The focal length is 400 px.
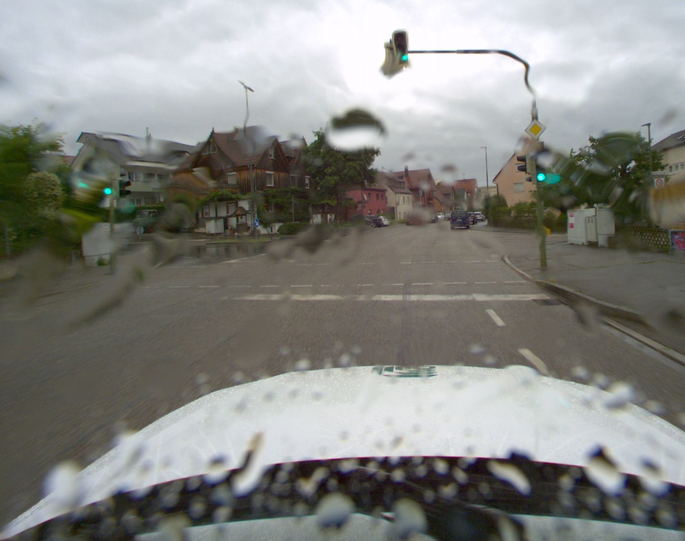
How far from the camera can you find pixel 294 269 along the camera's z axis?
40.0ft

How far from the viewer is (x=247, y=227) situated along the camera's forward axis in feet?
120

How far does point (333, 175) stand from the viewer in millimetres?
37239

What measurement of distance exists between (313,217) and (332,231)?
823 centimetres

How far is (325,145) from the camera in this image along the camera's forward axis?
37481 millimetres

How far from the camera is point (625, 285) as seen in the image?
673 centimetres

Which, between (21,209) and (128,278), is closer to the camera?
(128,278)

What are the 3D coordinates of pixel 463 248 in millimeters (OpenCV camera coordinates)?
(5729, -1011, 18022)

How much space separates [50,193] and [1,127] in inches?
152

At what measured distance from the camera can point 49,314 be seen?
735 cm

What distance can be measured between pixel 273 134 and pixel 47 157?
24.4 metres

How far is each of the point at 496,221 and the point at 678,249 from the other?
87.6 feet

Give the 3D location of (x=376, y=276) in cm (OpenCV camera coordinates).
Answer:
(93, 13, 1035)

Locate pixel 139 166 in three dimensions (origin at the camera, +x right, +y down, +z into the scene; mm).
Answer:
(-21984, -11502, 46261)

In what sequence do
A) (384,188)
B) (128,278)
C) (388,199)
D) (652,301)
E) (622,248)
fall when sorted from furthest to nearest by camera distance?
(388,199)
(384,188)
(622,248)
(128,278)
(652,301)

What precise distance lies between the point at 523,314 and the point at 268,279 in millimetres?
6495

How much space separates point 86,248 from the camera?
1485 centimetres

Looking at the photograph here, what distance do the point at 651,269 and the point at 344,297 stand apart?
696 cm

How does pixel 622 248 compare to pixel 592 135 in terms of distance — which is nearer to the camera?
pixel 622 248

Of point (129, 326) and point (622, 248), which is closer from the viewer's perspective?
point (129, 326)

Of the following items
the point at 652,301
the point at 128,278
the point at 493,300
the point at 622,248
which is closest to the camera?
the point at 652,301

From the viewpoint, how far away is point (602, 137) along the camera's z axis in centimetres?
2890

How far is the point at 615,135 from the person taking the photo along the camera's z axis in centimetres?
2852
